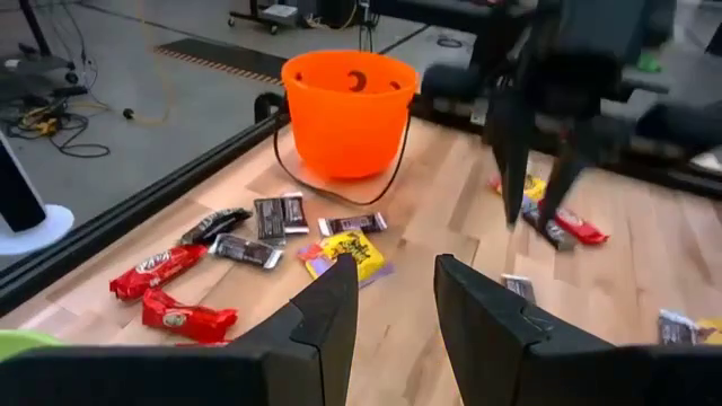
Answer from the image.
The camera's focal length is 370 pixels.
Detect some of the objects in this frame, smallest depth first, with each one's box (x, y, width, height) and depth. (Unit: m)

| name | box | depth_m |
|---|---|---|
| red candy wrapper | [142, 289, 95, 54] | 0.314 |
| red candy wrapper | [109, 245, 99, 56] | 0.353 |
| dark brown chocolate bar | [658, 309, 40, 36] | 0.361 |
| black candy wrapper | [209, 233, 73, 37] | 0.394 |
| yellow candy packet | [298, 230, 95, 56] | 0.396 |
| black candy wrapper | [179, 208, 74, 37] | 0.399 |
| orange pumpkin bucket | [282, 51, 135, 128] | 0.430 |
| dark brown chocolate bar | [282, 192, 27, 43] | 0.437 |
| dark brown chocolate bar | [254, 198, 31, 48] | 0.441 |
| dark brown chocolate bar | [318, 212, 70, 25] | 0.447 |
| white round stand | [0, 204, 74, 52] | 1.545 |
| yellow cable | [133, 0, 42, 125] | 2.731 |

